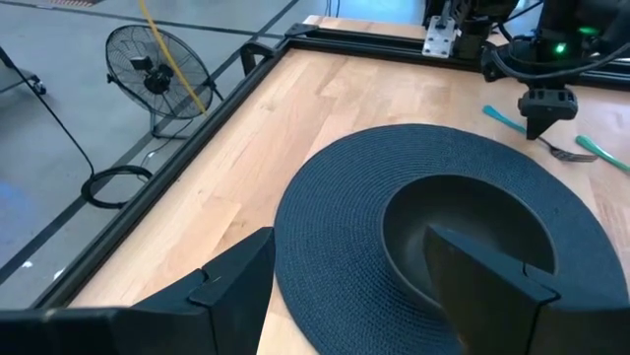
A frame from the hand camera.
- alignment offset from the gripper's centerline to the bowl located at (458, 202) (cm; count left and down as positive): (-13.8, 8.1)
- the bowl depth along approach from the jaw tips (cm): 21.2
